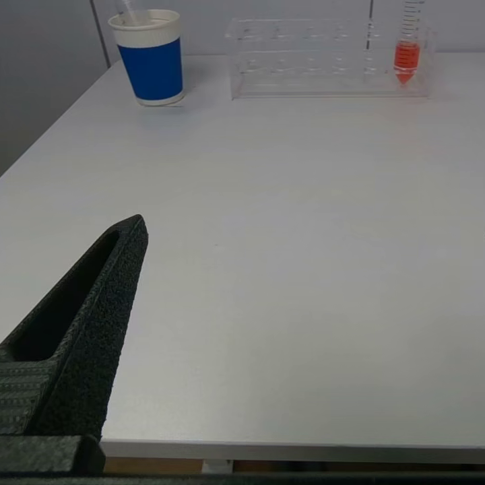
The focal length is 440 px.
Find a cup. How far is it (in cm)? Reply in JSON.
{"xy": [146, 29], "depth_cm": 46.3}
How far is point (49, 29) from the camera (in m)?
0.686
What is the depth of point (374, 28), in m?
0.641
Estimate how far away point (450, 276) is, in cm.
29.2
